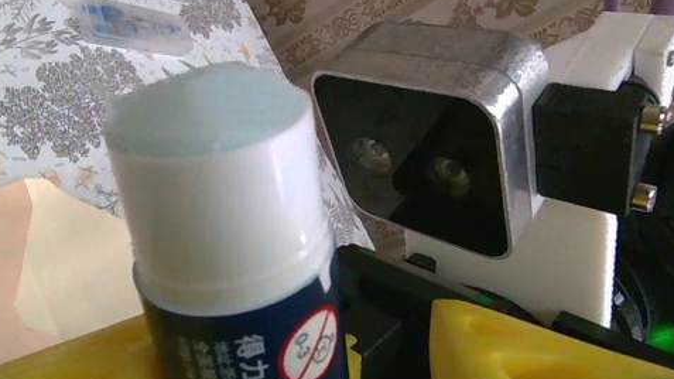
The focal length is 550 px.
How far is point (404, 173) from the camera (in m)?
0.11
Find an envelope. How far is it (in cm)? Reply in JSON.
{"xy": [16, 270], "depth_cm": 35.4}
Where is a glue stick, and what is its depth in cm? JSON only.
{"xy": [214, 156], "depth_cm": 5.5}
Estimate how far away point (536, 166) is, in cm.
10.4
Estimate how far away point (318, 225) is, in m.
0.06
